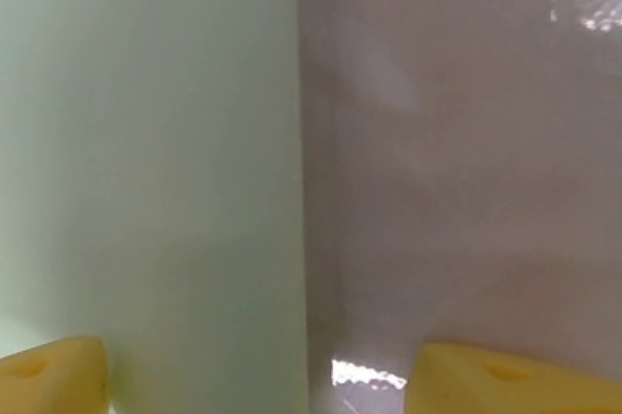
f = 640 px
relative position of the paper located at (x=38, y=86) wrt fingertips in gripper coords
Answer:
Left: 3.2 centimetres, up: 3.8 centimetres, forward: 1.5 centimetres
